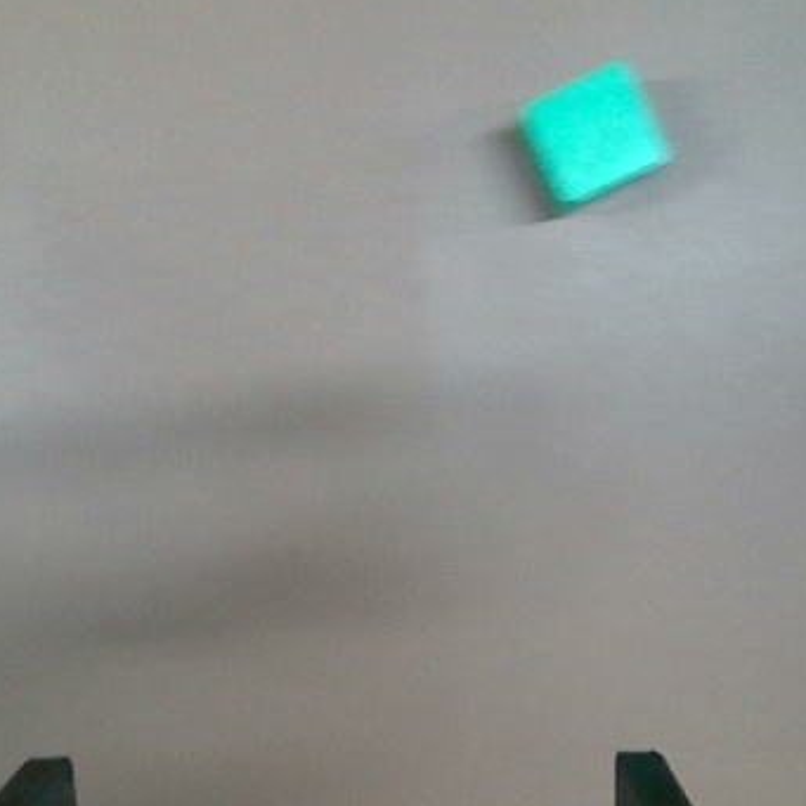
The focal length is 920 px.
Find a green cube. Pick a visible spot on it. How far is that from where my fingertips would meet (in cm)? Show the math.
Where the fingertips would meet: at (347, 767), depth ≈ 16.4 cm
Green cube: at (594, 133), depth ≈ 41.1 cm
Forward = object depth - fingertip depth = 41.1 - 16.4 = 24.7 cm
Right of the fingertips ≈ 9.5 cm
Down from the fingertips ≈ -19.5 cm
Straight-line distance = sqrt(forward^2 + right^2 + down^2) = sqrt(24.7^2 + 9.5^2 + (-19.5)^2) = 32.9 cm
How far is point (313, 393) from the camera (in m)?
0.481
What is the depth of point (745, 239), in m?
0.455
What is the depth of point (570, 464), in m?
0.476
